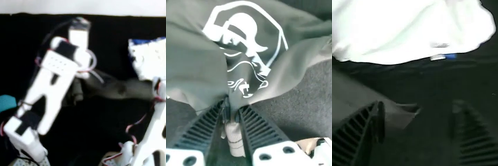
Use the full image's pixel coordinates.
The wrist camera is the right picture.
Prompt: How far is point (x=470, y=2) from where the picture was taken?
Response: About 257 mm

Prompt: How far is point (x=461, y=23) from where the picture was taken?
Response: About 257 mm

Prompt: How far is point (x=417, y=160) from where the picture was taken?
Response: About 272 mm

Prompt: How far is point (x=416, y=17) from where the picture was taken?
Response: About 246 mm

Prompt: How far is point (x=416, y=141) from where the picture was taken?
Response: About 275 mm

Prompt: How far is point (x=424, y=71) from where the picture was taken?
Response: About 292 mm

